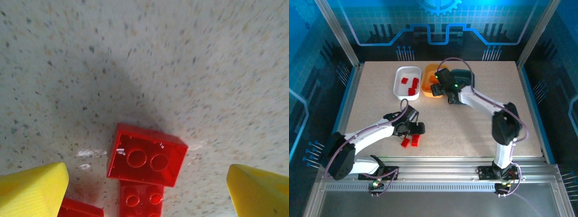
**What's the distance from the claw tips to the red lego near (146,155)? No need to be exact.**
2 centimetres

